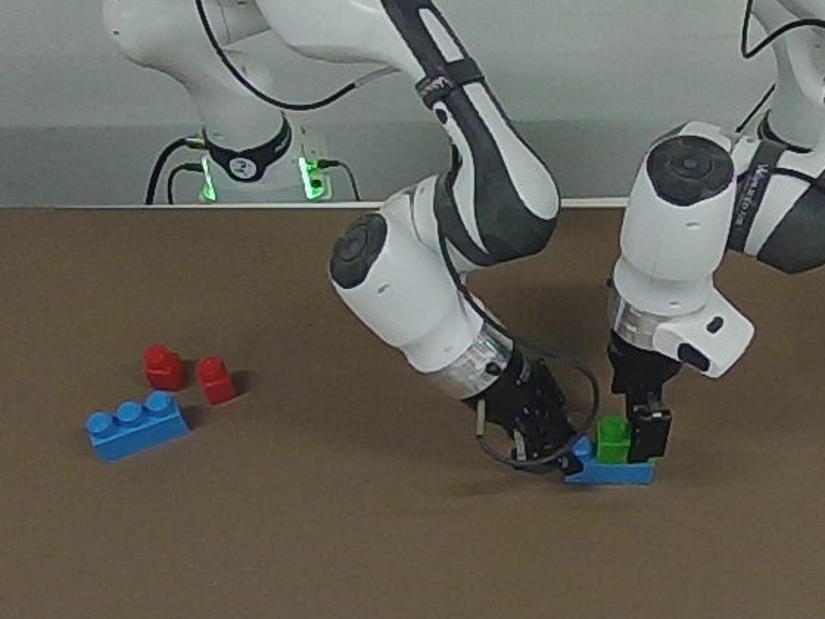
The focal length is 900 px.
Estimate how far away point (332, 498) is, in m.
0.978
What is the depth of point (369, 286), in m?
0.754
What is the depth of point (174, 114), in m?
1.844
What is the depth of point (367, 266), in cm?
75.0
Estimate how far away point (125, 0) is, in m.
1.057
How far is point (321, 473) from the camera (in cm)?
99.6
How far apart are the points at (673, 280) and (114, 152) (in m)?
1.600
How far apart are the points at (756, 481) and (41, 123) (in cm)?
164.1
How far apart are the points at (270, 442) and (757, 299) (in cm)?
62.5
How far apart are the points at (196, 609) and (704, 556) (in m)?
0.519
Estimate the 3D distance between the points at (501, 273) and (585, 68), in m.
0.821
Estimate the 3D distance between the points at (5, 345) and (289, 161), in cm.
45.9
